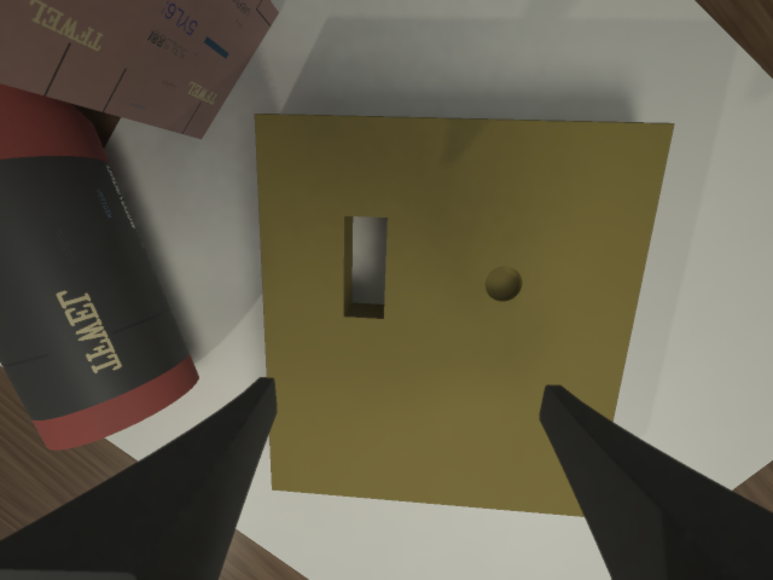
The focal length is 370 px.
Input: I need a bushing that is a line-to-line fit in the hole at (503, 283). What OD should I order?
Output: 0.017 m
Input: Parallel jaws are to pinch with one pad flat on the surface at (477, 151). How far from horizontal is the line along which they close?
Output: 90 degrees
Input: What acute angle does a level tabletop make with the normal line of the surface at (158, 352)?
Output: 11 degrees
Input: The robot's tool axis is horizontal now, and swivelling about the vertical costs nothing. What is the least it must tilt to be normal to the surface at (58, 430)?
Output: 86 degrees
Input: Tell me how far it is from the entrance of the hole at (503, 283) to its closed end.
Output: 0.006 m
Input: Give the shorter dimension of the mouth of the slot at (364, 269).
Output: 0.020 m
